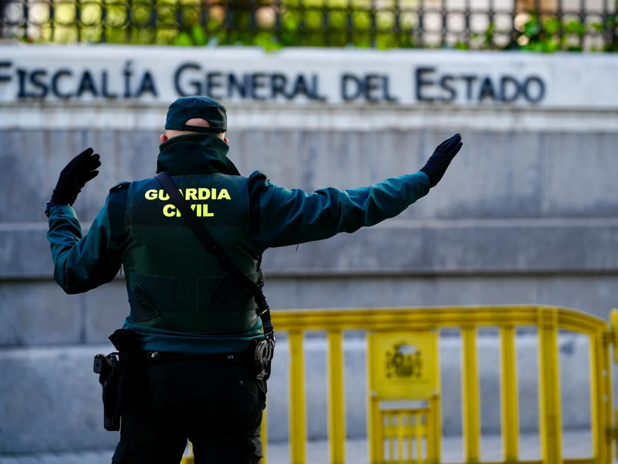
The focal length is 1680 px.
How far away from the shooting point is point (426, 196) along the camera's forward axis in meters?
14.2

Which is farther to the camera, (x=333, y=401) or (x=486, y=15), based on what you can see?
(x=486, y=15)

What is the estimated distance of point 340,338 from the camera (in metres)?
10.3

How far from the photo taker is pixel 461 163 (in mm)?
14278

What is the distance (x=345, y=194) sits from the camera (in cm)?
649

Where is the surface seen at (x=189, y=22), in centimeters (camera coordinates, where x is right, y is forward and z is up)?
(-106, 1486, 185)

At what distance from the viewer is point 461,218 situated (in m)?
14.3

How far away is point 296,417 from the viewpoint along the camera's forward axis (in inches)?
404

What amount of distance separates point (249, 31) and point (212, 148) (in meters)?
7.92

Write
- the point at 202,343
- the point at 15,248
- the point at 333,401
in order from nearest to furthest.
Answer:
the point at 202,343 < the point at 333,401 < the point at 15,248

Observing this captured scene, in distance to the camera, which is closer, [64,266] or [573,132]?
[64,266]

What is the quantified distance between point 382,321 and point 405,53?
450 centimetres

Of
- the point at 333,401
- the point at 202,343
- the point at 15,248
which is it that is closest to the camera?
the point at 202,343

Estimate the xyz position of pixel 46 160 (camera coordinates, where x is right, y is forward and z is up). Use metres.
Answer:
(-2.12, 13.53, 0.58)

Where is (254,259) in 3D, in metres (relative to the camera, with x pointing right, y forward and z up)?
(-0.21, 6.56, -0.11)

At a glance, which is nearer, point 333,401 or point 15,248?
point 333,401

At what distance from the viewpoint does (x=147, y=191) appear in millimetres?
6420

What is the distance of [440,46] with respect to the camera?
48.7ft

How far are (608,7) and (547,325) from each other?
634 cm

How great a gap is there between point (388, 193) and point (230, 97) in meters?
7.42

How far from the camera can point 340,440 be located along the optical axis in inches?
411

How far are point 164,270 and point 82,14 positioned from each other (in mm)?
7980

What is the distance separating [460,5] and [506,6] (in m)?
0.70
